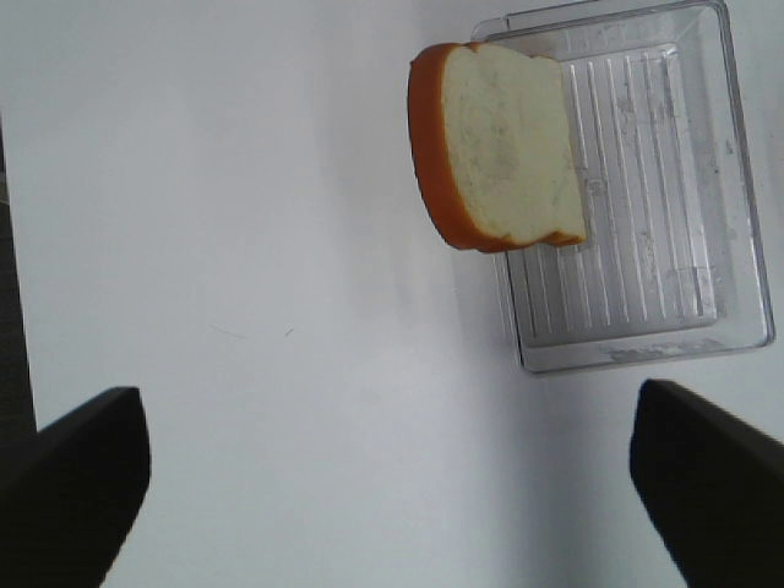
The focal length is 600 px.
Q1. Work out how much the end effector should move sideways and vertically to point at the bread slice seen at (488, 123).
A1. 49 mm right and 35 mm up

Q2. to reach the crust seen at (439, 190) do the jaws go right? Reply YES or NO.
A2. YES

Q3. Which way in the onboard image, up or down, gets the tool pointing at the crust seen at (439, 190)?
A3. up

